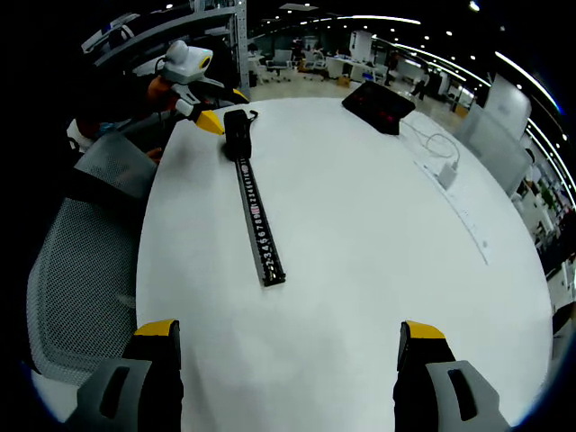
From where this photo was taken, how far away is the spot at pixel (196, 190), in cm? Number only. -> 28.6
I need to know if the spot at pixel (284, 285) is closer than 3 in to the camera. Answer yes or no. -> no
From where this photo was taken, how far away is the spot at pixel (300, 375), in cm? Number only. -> 14.9
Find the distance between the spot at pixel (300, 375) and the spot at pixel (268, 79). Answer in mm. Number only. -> 4306
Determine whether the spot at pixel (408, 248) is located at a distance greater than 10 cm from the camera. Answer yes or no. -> yes
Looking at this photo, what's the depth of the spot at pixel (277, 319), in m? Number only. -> 0.182
